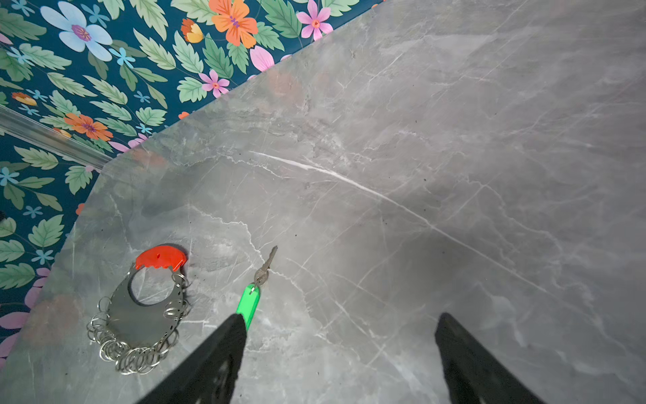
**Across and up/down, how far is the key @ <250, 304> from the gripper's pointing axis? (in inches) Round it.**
left by 3 in / down by 4 in

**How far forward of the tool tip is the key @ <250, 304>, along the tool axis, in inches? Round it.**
4 in

